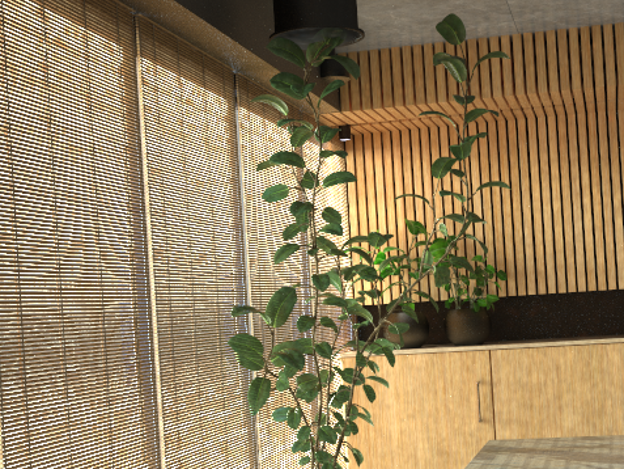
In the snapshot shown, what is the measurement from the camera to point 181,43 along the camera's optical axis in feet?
20.3

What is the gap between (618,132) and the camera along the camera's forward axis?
30.8ft

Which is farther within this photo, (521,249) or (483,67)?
(521,249)

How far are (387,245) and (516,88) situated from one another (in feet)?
6.44

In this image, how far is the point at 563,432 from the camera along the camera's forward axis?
28.2 ft

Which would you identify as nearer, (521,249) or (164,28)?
(164,28)

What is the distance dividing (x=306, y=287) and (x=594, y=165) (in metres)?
2.66

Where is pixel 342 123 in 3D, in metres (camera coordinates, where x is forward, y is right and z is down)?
(9.14, 0.24, -0.86)

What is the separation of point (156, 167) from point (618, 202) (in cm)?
469

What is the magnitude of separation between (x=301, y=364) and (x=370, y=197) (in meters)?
3.60

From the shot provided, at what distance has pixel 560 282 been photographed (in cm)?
925

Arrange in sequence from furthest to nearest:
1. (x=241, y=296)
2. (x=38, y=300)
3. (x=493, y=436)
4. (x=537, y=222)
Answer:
(x=537, y=222) > (x=493, y=436) > (x=241, y=296) > (x=38, y=300)

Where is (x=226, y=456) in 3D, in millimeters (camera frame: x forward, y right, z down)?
(6378, -469, 1225)

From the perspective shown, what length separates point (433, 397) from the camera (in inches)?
349

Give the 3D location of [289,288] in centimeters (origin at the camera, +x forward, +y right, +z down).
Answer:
(651, -12, 31)

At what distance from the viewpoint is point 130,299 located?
551cm

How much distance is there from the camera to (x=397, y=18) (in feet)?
25.4

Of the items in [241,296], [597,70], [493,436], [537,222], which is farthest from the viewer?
[537,222]

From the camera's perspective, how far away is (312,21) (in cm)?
611

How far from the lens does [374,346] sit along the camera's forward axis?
7477 millimetres

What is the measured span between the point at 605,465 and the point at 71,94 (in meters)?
2.63

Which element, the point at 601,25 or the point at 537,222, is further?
the point at 537,222

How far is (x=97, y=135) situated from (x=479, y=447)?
4723 millimetres
